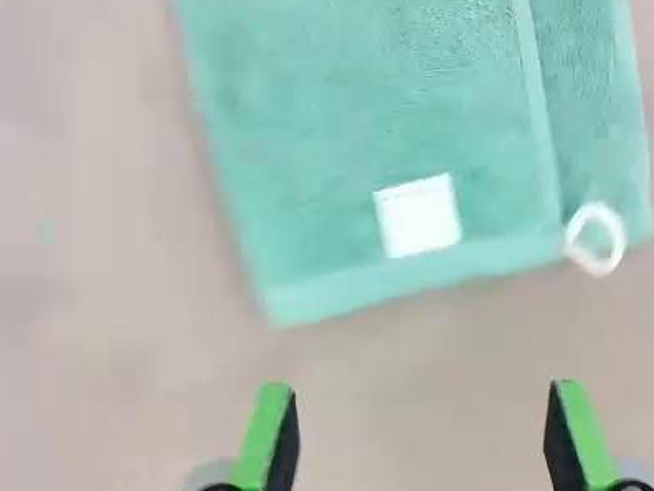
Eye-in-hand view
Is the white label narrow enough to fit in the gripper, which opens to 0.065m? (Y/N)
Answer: Y
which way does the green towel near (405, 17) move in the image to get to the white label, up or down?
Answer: down
